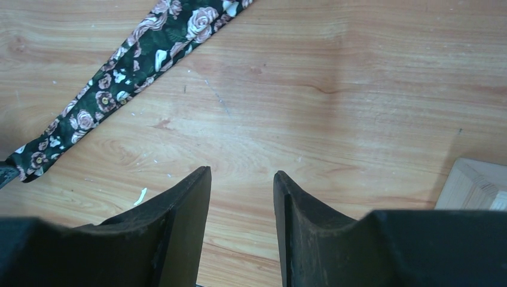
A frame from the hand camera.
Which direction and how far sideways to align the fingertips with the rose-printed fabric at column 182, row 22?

Should be 5.1 cm left.

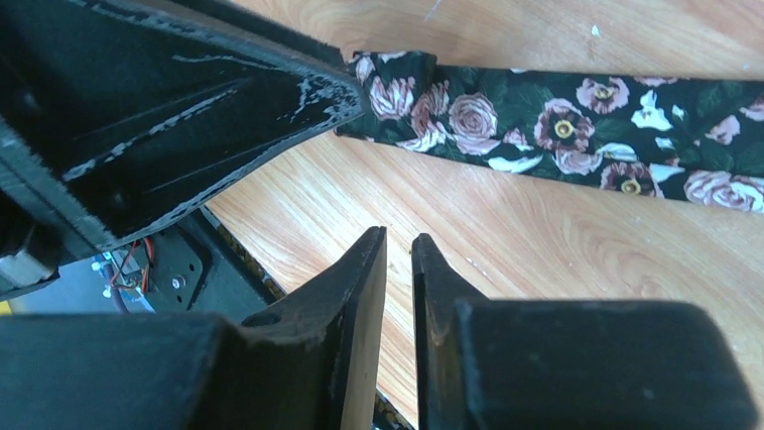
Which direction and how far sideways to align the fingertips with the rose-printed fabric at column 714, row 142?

Should be 11.0 cm right.

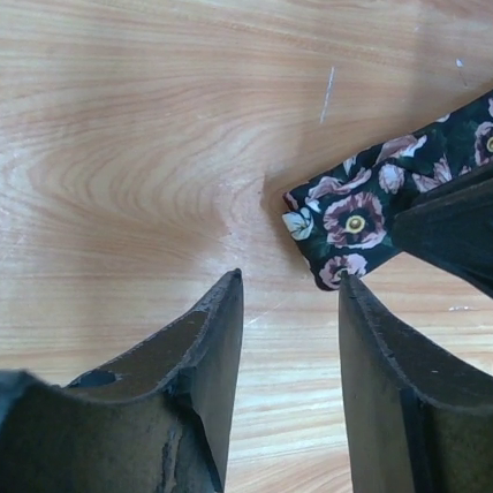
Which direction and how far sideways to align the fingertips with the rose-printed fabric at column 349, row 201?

Should be 2.3 cm right.

